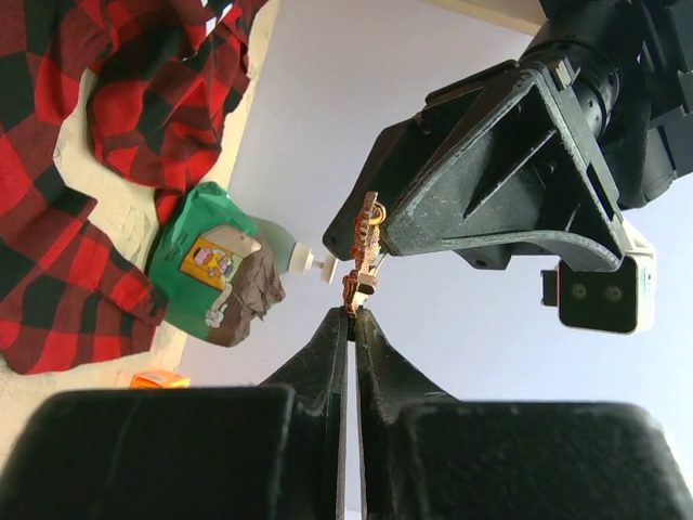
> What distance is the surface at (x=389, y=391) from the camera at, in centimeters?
7.6 centimeters
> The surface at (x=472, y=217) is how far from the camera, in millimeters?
157 millimeters
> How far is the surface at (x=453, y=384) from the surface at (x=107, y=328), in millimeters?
521 millimeters
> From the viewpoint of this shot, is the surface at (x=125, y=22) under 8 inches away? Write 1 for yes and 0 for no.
0
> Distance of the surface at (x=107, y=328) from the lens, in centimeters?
41.2 centimeters
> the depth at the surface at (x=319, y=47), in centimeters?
70.1 centimeters
